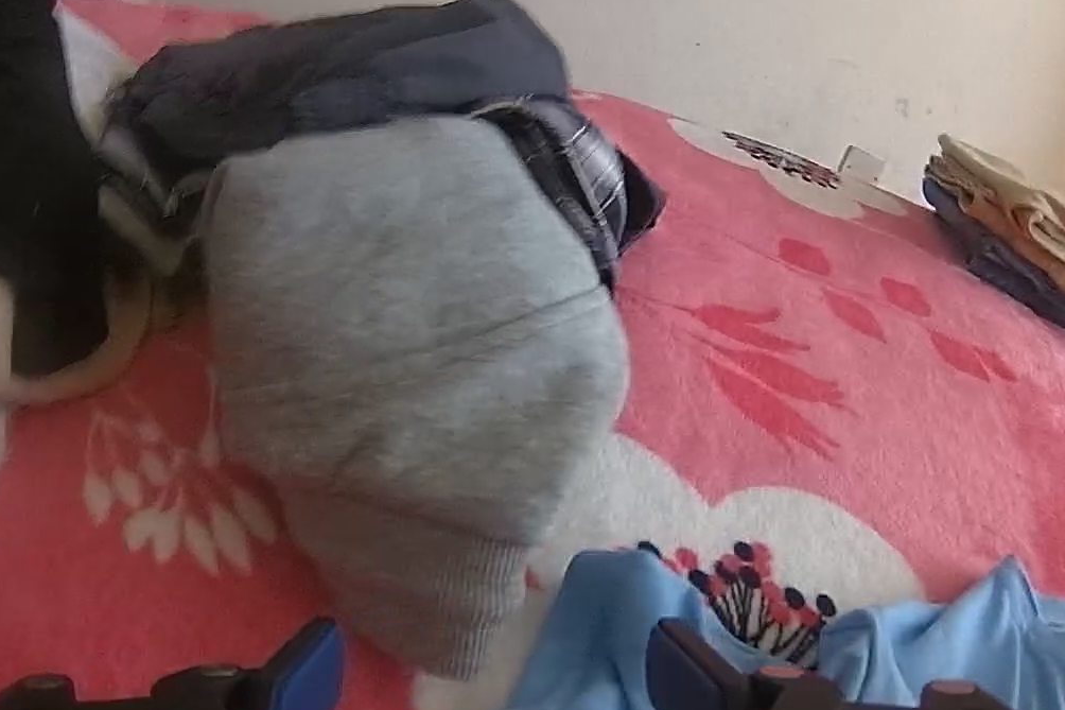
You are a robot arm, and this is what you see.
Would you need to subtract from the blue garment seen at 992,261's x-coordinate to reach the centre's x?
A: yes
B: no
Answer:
A
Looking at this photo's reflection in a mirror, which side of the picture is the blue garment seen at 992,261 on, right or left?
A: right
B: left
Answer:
B
